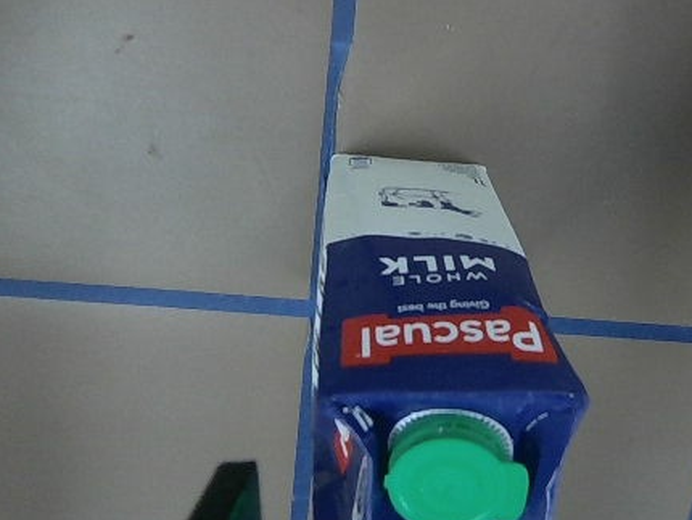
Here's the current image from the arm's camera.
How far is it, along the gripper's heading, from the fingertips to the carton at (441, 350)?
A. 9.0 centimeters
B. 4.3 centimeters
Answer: B
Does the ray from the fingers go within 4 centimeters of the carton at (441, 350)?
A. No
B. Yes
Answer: B
